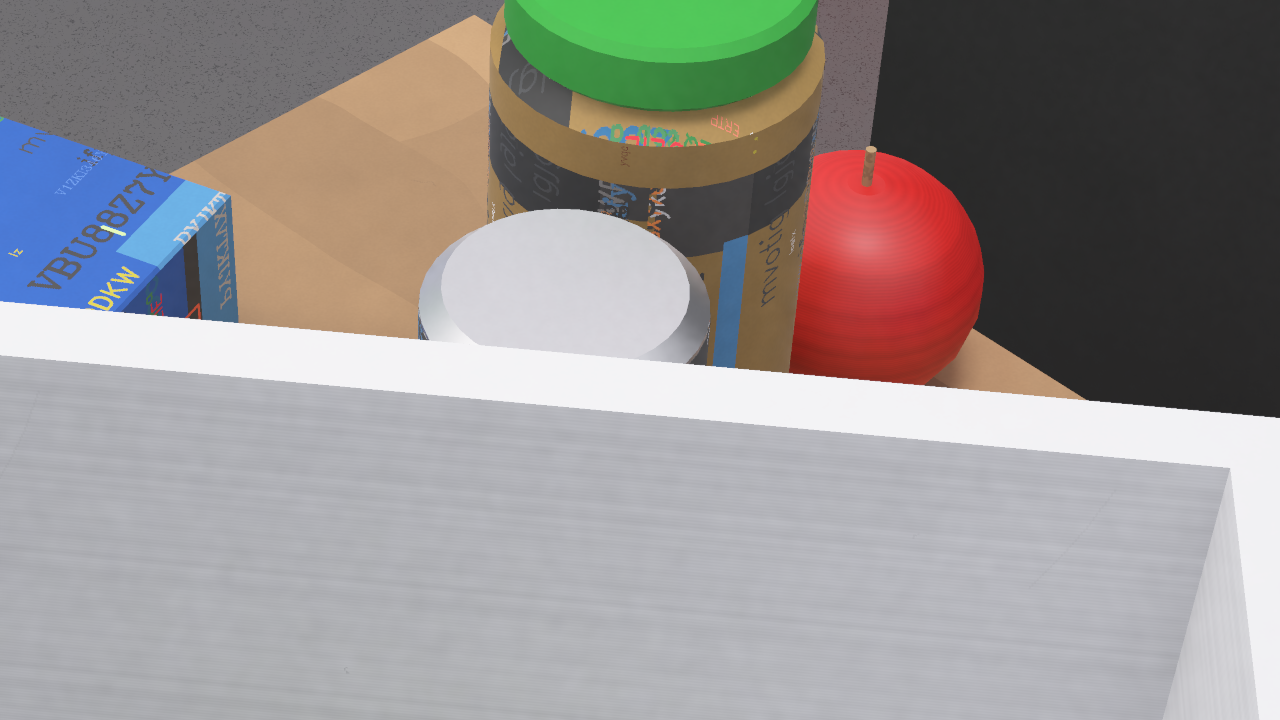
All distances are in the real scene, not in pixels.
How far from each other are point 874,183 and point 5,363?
0.275 meters

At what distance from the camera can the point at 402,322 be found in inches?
27.26

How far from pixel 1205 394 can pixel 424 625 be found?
0.558 m

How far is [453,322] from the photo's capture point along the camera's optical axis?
0.490 meters

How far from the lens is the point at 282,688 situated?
1.545 feet

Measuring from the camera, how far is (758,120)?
1.774 feet

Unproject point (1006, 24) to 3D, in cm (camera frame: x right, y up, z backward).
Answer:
(12.6, 11.5, -94.9)

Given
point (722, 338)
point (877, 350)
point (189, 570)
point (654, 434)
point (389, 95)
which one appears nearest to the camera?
point (654, 434)

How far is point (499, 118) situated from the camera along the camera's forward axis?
55.7cm

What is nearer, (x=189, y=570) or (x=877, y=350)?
(x=189, y=570)

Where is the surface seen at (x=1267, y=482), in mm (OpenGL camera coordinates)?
(95, -19, -418)

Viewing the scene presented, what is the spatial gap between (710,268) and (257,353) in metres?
0.151

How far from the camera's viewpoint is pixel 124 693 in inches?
18.71

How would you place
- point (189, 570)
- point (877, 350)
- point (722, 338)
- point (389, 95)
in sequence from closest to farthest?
1. point (189, 570)
2. point (722, 338)
3. point (877, 350)
4. point (389, 95)

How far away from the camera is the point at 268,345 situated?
429 mm

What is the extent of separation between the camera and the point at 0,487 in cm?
44.4

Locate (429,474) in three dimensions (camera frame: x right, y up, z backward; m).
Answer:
(-0.033, -0.018, -0.434)

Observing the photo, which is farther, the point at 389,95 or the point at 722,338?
the point at 389,95

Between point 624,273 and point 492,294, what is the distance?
25 millimetres

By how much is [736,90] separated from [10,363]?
16.7cm

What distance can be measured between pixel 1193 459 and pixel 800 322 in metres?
0.230

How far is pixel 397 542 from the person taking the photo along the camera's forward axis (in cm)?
44.5
